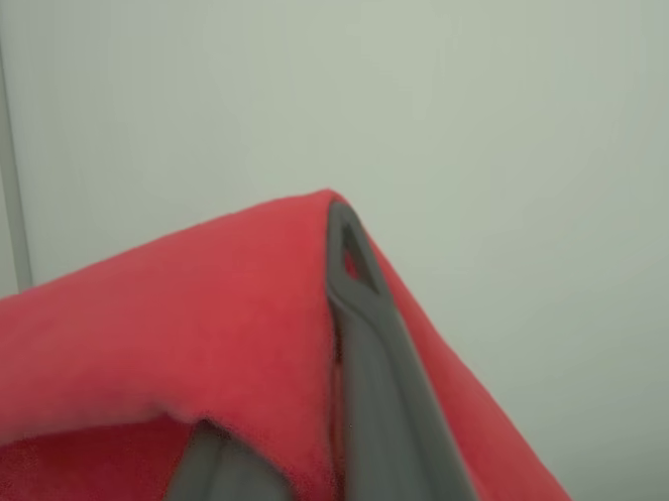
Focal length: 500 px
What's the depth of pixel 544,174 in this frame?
About 63.0 cm

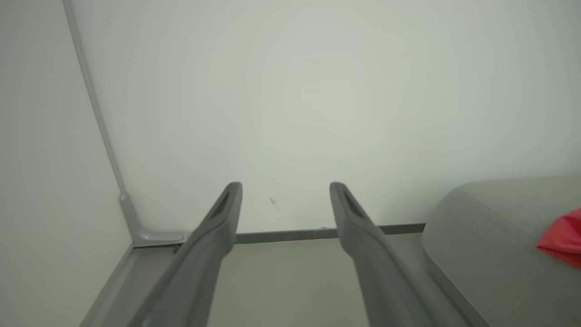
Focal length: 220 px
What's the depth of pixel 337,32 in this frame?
About 61.6 cm

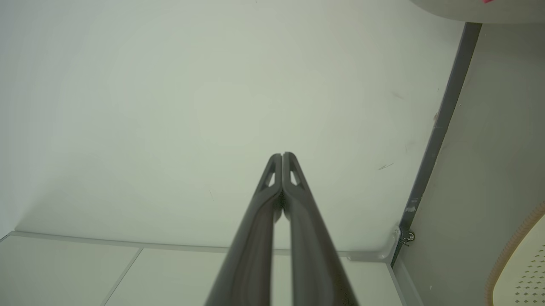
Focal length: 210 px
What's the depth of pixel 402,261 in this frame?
About 102.4 cm

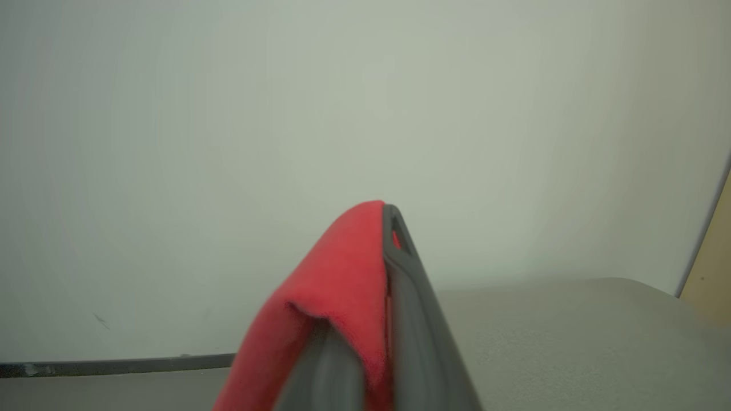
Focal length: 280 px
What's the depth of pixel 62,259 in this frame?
About 69.8 cm

